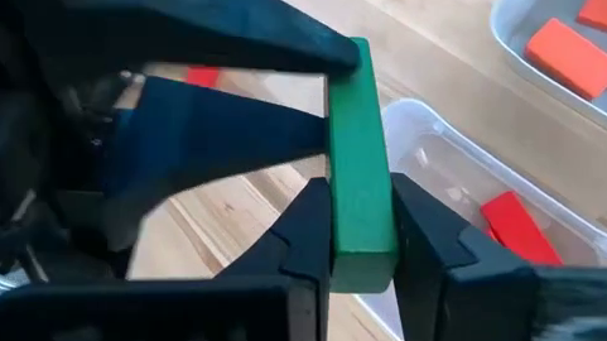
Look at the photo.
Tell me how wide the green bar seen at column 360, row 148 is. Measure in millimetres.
about 14 millimetres
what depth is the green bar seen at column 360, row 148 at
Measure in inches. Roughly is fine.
about 4 inches
